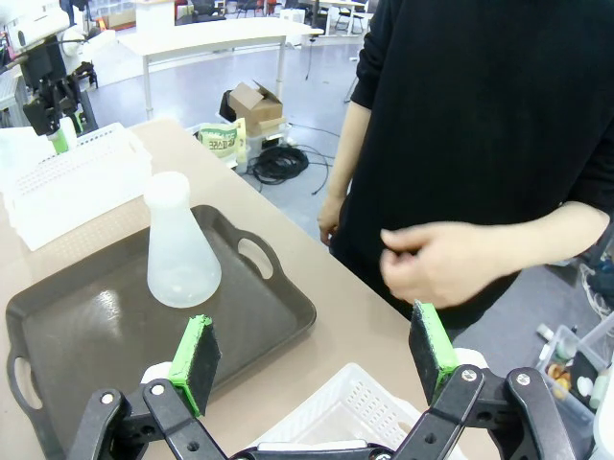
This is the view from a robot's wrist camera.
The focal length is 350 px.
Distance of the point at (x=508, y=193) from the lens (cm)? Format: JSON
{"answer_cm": 37.1}
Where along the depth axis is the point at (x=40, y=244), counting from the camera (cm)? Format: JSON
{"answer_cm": 47.9}
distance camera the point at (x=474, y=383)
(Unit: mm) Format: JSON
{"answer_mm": 83}
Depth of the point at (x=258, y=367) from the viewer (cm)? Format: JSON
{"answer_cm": 40.0}
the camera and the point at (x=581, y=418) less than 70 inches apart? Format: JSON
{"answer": true}
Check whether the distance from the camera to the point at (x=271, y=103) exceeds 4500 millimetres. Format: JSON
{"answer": false}
